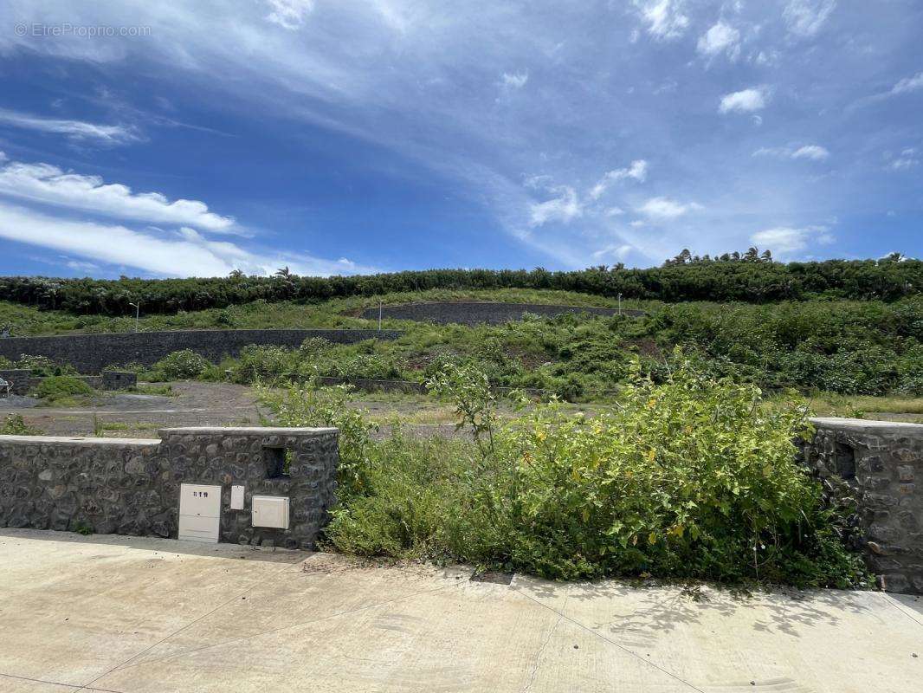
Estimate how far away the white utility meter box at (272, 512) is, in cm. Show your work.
Opposite edges: (251, 512), (289, 512)
Real size ≈ 32.4 cm
Size in pixels = 289 − 251 = 38 px
Focal length ≈ 560 px
Distance = focal length × real size ÷ size in pixels = 560 × 32.4 ÷ 38 = 477.5 cm
